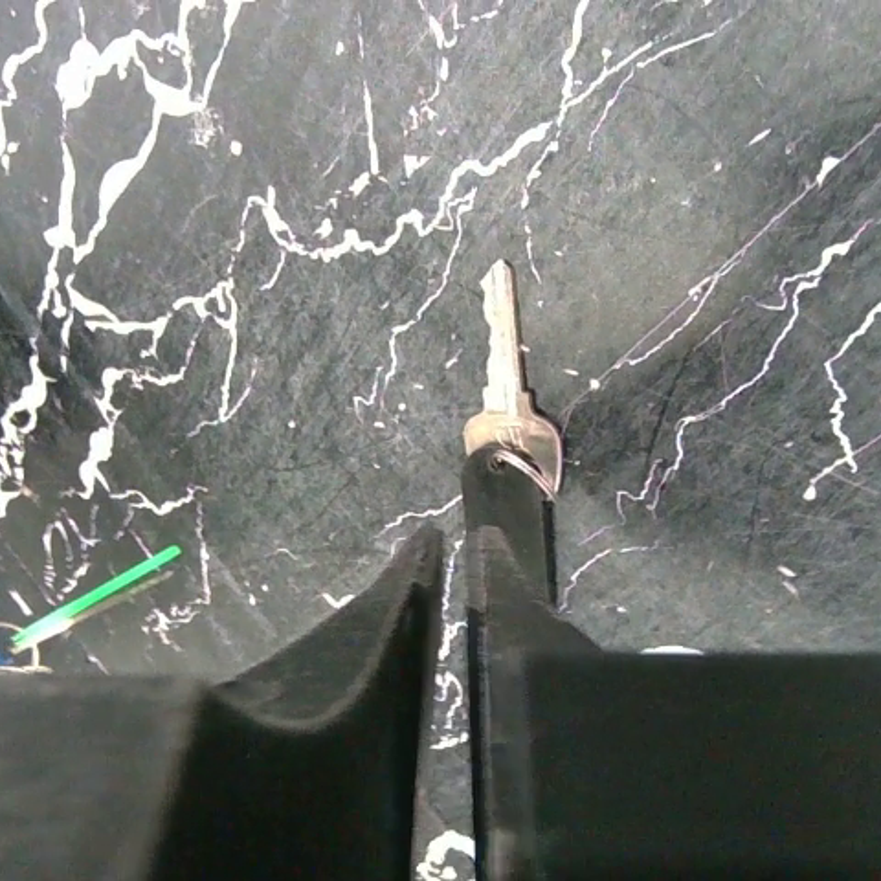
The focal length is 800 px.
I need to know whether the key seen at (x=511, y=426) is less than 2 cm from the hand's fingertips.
No

